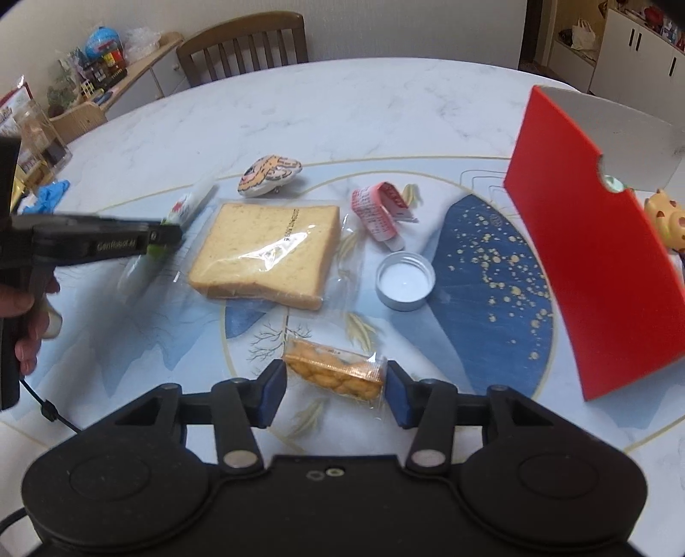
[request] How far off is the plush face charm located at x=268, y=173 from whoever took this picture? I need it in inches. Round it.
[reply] 10 inches
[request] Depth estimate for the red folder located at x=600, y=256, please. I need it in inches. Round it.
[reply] 6 inches
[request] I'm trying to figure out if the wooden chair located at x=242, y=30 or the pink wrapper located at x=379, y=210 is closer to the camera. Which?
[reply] the pink wrapper
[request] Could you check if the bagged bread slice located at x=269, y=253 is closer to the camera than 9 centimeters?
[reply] no
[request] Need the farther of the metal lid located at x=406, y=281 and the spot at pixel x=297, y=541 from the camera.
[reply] the metal lid located at x=406, y=281
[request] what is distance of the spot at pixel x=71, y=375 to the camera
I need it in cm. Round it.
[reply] 21 centimeters
